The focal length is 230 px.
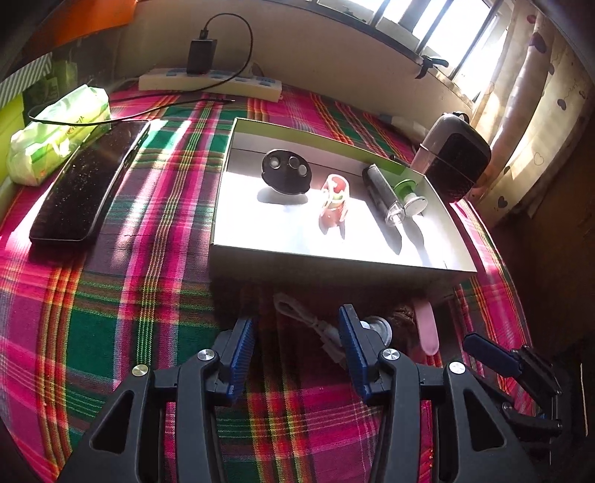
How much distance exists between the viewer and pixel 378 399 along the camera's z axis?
6.5cm

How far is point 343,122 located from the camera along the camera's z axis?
37.0 centimetres

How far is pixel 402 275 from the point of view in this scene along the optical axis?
15.4 centimetres

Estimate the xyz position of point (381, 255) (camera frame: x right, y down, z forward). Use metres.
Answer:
(0.074, 0.002, 0.191)

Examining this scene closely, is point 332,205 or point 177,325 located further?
point 332,205

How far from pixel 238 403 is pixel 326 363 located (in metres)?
0.06

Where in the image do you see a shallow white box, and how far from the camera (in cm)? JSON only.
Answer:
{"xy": [335, 261], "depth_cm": 12.6}

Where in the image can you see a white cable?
[308,320]

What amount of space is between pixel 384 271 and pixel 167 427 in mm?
161

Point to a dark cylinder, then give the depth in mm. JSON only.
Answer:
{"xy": [383, 193], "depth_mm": 211}

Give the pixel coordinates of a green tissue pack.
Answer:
(60, 130)

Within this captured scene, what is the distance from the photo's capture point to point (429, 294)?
0.563ft

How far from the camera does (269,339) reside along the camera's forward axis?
124 millimetres

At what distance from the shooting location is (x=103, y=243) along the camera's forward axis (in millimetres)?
115

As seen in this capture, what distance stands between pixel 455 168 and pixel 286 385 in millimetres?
347

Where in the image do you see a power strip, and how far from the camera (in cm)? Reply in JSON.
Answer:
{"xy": [210, 79], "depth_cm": 27.0}

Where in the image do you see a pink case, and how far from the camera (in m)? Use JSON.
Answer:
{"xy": [335, 204], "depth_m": 0.184}

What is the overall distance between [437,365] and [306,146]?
0.786 feet

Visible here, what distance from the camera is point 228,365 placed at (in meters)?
0.07

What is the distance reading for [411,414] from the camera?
0.05 meters

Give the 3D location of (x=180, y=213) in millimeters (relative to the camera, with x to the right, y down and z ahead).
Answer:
(-85, -29, 149)

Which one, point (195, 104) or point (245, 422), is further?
point (195, 104)

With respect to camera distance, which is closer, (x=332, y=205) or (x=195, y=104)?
(x=332, y=205)
